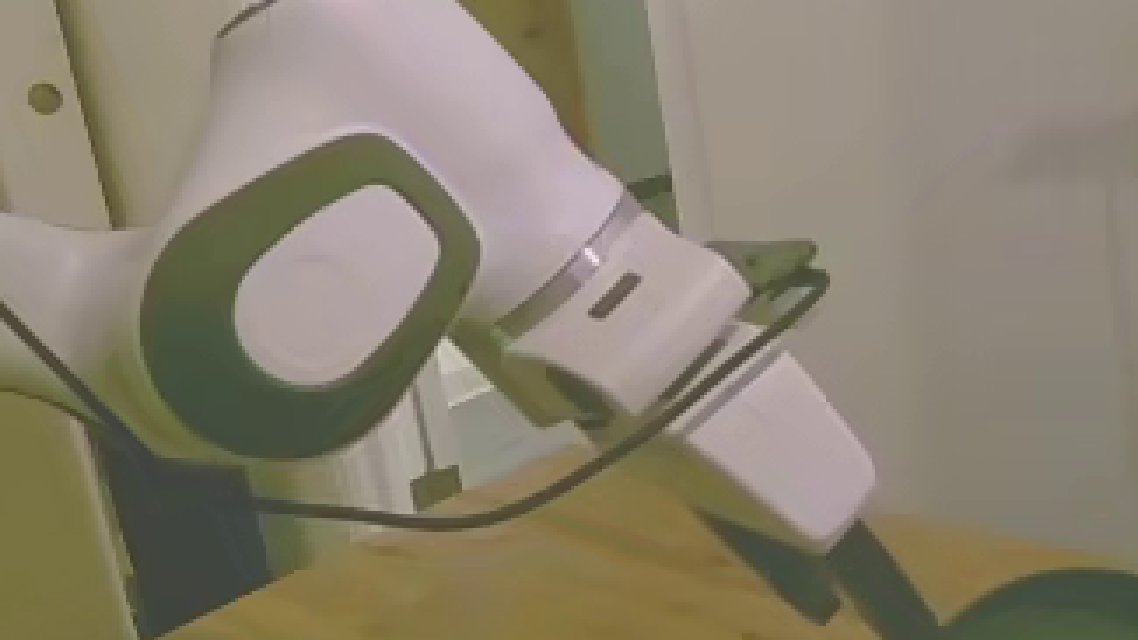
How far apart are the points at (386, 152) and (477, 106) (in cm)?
4.4
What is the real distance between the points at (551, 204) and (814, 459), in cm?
13.0
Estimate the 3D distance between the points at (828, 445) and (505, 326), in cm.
12.4
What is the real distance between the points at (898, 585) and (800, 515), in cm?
9.2
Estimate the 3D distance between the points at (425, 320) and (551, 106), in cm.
10.6
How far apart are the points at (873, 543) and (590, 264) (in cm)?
15.5
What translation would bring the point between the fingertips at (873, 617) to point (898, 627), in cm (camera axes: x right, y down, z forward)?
0.6, -0.8, -5.3
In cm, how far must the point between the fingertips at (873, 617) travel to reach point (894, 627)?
5.5
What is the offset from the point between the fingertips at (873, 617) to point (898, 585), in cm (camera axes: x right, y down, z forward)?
0.5, -2.6, -5.7
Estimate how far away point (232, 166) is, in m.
0.438
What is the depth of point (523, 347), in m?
0.495
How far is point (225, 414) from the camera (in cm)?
42.1
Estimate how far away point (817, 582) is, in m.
0.635
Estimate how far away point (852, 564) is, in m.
0.530
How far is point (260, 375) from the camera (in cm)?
41.7
